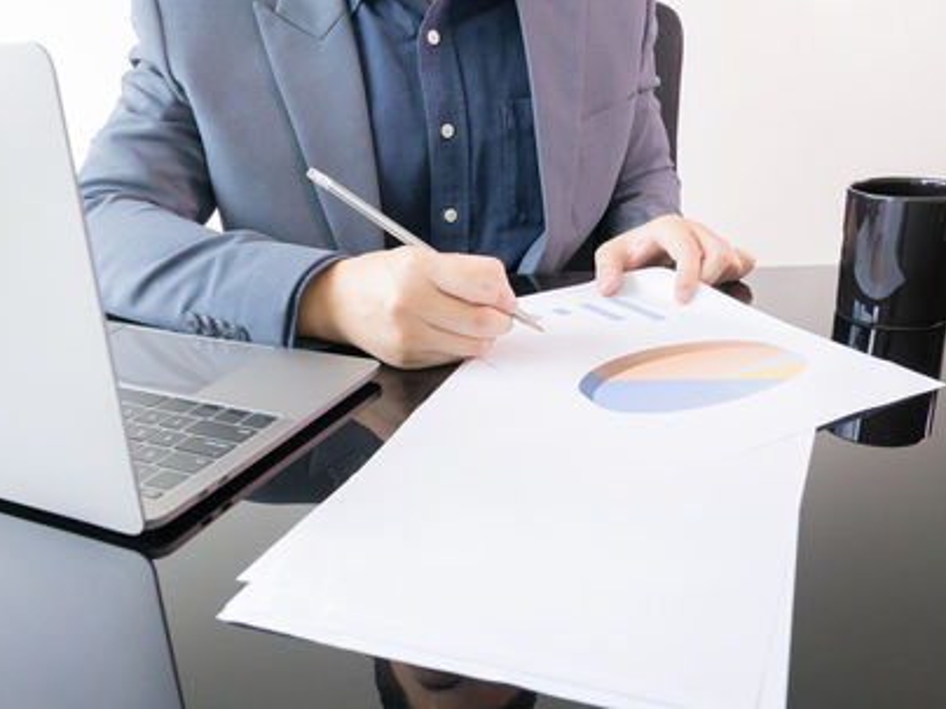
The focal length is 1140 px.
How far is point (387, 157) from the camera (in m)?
0.985
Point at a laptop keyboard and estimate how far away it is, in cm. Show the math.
Location: (181, 436)
Endpoints: (129, 443), (272, 420)
Span in the image = √((272 − 129)² + (443 − 420)²) = 145 px
Actual span ≈ 7.7 cm
Distance = focal length × actual span ÷ span in the image = 1140 × 7.7 ÷ 145 = 60.5 cm
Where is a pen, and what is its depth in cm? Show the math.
Location: (387, 225)
Endpoints: (305, 171), (544, 331)
Span in the image = √((544 − 305)² + (331 − 171)²) = 288 px
Actual span ≈ 18.3 cm
Distance = focal length × actual span ÷ span in the image = 1140 × 18.3 ÷ 288 = 72.4 cm
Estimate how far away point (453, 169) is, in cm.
100.6
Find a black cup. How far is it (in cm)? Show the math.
Location: (902, 251)
Endpoints: (881, 326), (921, 179)
Span in the image = √((921 − 881)² + (326 − 179)²) = 152 px
Actual span ≈ 9.8 cm
Distance = focal length × actual span ÷ span in the image = 1140 × 9.8 ÷ 152 = 73.5 cm
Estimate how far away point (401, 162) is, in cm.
98.8
